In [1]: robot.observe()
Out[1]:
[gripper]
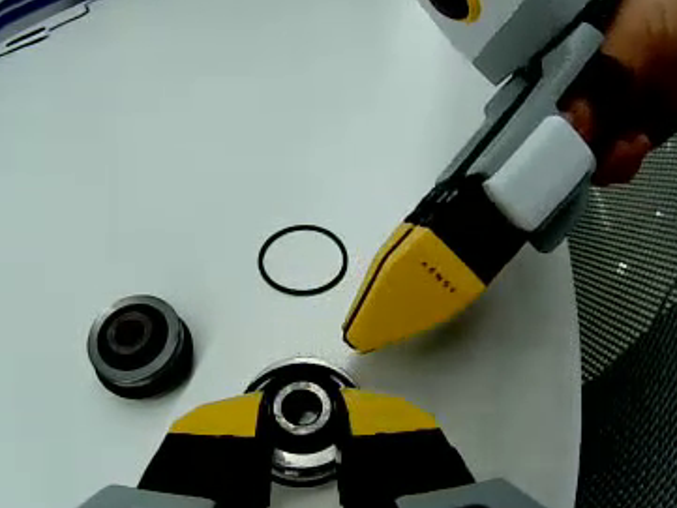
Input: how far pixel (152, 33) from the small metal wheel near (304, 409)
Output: approximately 0.586 m
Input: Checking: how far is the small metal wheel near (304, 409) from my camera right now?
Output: approximately 0.131 m
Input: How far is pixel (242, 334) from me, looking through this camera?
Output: approximately 0.168 m
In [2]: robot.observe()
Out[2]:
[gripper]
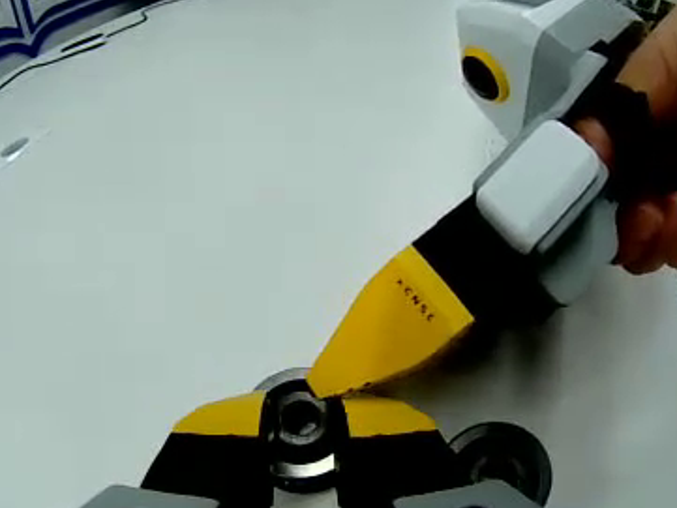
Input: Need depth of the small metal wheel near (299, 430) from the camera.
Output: approximately 0.117 m
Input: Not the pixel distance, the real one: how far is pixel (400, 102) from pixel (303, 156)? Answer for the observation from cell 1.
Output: approximately 0.112 m
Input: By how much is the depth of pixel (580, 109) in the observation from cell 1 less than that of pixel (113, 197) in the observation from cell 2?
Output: 0.150 m
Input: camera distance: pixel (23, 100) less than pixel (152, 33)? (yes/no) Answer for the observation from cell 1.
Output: yes
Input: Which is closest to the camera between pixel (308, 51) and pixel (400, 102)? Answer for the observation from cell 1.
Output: pixel (400, 102)
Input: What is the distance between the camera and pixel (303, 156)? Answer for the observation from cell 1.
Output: approximately 0.255 m
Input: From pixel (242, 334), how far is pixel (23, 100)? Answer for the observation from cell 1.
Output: approximately 0.452 m
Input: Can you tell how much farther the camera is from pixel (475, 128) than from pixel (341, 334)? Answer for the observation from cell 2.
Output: approximately 0.178 m
